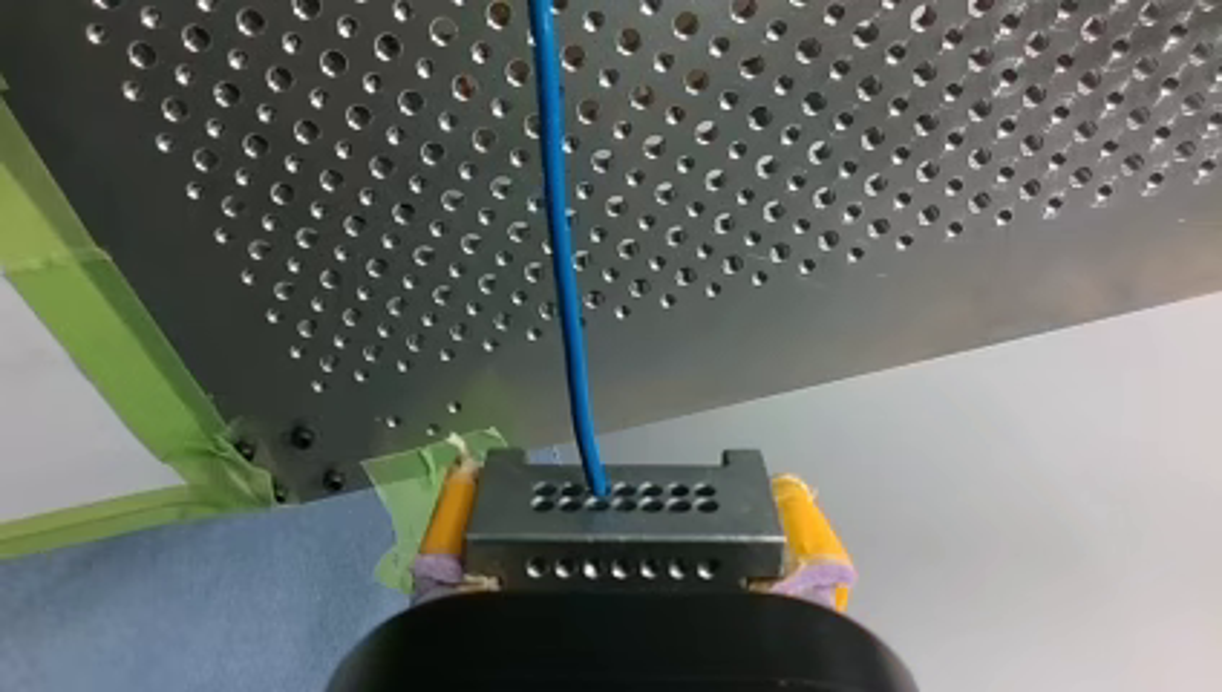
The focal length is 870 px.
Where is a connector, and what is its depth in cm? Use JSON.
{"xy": [623, 543], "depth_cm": 10.8}
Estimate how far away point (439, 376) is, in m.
0.390
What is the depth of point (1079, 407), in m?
0.431
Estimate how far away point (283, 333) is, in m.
0.371
